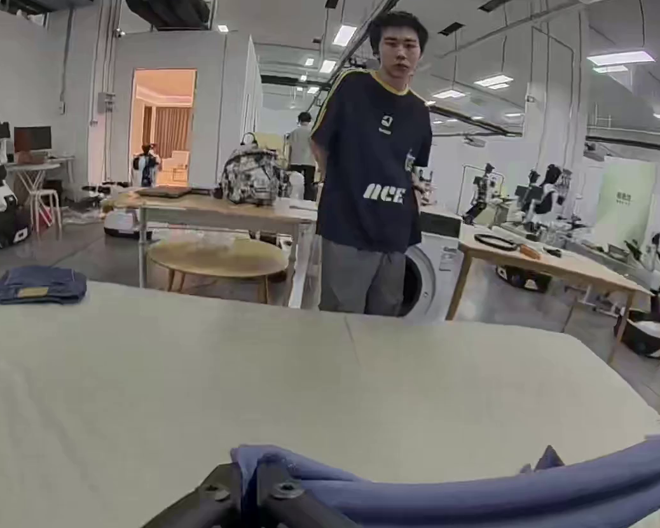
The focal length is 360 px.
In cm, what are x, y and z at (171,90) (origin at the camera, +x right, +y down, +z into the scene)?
(-256.6, -312.7, 549.1)

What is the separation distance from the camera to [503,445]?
1.949ft

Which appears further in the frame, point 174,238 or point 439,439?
point 174,238

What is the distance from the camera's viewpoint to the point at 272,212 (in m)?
1.508

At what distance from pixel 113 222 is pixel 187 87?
3.416 m

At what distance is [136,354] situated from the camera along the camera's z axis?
617 mm

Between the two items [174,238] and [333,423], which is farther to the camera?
[174,238]

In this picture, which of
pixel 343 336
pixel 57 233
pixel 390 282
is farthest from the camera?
pixel 57 233

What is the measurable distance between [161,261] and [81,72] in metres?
5.090

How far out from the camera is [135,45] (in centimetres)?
491.0

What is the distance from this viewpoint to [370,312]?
1399 millimetres

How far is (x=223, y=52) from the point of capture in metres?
5.283

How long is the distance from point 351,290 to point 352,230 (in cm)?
21.0

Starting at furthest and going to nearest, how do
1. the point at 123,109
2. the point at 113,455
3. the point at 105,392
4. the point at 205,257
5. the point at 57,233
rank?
1. the point at 123,109
2. the point at 57,233
3. the point at 205,257
4. the point at 105,392
5. the point at 113,455

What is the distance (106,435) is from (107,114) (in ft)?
20.748

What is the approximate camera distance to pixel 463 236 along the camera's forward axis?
179.3 centimetres

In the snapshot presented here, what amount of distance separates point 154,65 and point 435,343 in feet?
20.778

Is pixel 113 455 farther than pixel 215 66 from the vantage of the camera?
No

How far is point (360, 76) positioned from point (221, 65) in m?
5.220

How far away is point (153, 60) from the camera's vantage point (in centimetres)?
507.4

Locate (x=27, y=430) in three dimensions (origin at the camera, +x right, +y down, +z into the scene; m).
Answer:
(-0.423, 0.236, 0.350)

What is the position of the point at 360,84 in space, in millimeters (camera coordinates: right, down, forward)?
(135, -636, 1215)

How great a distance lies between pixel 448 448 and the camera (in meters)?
0.567
